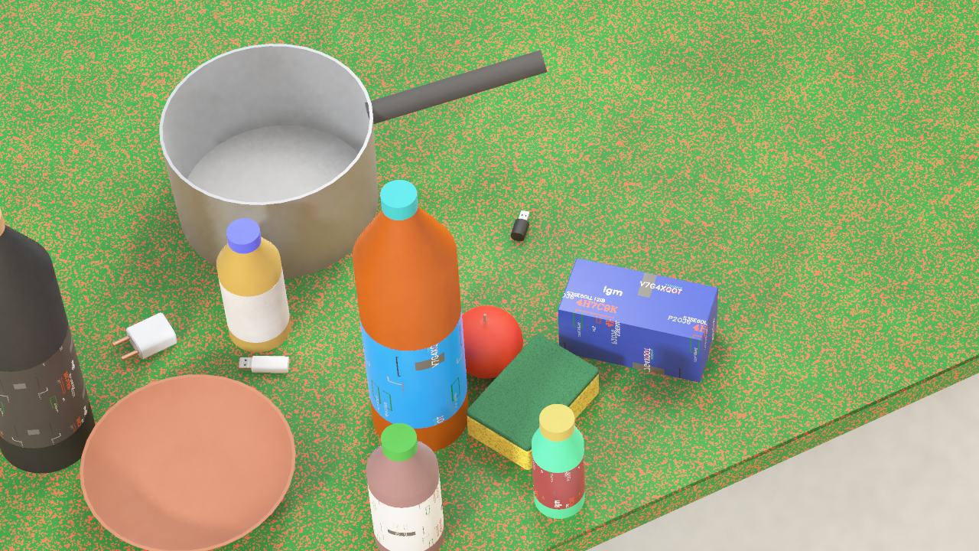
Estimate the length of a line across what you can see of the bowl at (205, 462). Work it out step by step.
Actual span ~ 18.9 cm
Endpoints: (81, 462), (294, 462)
Apparent span = 294 - 81 = 213 px
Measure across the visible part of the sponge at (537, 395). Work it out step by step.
Actual span ~ 11.4 cm
Endpoints: (491, 447), (574, 354)
Apparent span = sqrt((574 - 491)**2 + (447 - 354)**2) = 125 px
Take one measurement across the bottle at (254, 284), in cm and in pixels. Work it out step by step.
Actual span ~ 5.6 cm
Endpoints: (221, 290), (283, 280)
Apparent span = sqrt((283 - 221)**2 + (290 - 280)**2) = 63 px
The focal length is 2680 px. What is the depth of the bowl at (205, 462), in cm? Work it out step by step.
Depth = focal length * actual span / apparent span = 2680 * 18.9 / 213 = 237.8 cm
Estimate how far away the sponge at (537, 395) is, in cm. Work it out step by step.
Depth = focal length * actual span / apparent span = 2680 * 11.4 / 125 = 244.4 cm
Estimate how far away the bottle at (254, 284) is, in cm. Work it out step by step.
Depth = focal length * actual span / apparent span = 2680 * 5.6 / 63 = 238.2 cm
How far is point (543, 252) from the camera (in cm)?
254.2
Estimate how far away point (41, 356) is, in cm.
228.3
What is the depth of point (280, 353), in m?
2.480
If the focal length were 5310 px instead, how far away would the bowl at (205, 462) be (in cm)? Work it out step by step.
Depth = focal length * actual span / apparent span = 5310 * 18.9 / 213 = 471.2 cm
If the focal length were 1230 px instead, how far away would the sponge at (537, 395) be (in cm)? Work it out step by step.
Depth = focal length * actual span / apparent span = 1230 * 11.4 / 125 = 112.2 cm
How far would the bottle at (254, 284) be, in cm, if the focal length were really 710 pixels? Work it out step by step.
Depth = focal length * actual span / apparent span = 710 * 5.6 / 63 = 63.1 cm
